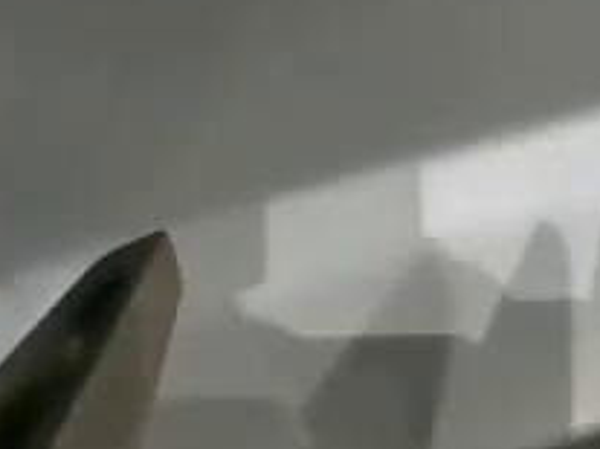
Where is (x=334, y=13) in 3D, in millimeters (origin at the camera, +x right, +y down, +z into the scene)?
(11, -55, 261)

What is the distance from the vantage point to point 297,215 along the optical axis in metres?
0.24

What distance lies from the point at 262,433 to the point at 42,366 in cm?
12.6

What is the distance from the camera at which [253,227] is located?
241 millimetres

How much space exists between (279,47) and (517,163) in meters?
0.07

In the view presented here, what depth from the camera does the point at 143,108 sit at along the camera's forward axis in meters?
0.25

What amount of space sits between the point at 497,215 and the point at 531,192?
0.01 meters

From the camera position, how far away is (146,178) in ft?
0.80

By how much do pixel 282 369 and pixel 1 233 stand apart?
2.83 inches

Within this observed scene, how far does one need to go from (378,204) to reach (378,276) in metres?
0.02

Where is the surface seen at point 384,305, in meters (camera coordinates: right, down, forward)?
(0.021, 0.020, 0.236)

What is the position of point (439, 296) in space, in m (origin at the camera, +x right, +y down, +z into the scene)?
(0.035, 0.018, 0.237)

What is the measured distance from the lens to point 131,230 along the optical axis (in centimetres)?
23.9

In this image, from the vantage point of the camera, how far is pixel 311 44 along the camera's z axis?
10.16 inches

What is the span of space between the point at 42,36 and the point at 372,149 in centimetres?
8.5

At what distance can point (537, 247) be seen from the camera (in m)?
0.24

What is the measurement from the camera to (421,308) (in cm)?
23.6

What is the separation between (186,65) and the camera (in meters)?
0.26
